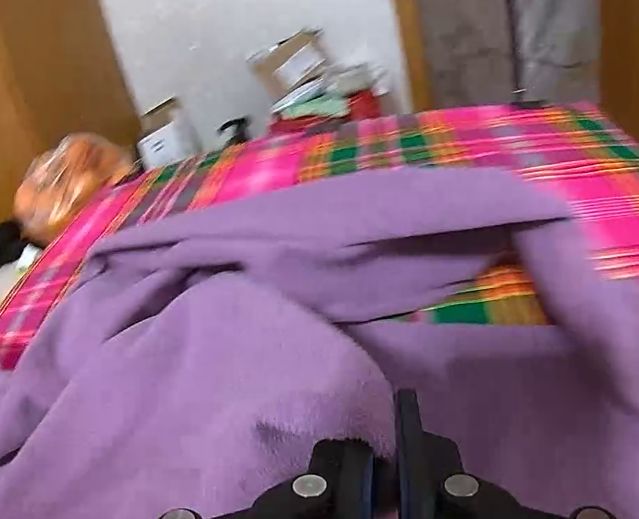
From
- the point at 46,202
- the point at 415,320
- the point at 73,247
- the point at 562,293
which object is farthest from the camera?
the point at 46,202

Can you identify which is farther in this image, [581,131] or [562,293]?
[581,131]

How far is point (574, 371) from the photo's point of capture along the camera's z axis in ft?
0.529

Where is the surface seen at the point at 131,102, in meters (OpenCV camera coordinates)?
(-0.693, -0.568, 1.358)

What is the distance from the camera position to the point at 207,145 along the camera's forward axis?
4.841 ft

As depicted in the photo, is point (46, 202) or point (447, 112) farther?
point (46, 202)

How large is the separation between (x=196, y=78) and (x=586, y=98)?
1547 mm

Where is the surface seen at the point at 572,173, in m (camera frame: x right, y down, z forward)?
(0.220, -0.081, 0.323)

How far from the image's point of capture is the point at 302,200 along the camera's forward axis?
0.251 m

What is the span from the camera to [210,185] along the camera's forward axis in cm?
49.7

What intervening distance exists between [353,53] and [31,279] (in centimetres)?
114.1

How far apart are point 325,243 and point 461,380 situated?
100 mm

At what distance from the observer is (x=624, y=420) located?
0.438ft

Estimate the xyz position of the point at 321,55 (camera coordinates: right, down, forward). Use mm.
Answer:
(-11, -590, 1135)

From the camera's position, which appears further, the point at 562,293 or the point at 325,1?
the point at 325,1

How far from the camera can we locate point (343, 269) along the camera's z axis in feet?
0.773

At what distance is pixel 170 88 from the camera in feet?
4.460

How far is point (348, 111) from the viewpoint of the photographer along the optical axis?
109.7 cm

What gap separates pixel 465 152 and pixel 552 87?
1467 millimetres

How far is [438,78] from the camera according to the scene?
1.499m

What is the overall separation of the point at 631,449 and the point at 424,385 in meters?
0.097

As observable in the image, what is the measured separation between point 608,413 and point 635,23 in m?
1.483

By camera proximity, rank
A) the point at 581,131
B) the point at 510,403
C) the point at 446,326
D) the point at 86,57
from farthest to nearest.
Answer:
the point at 86,57, the point at 581,131, the point at 446,326, the point at 510,403
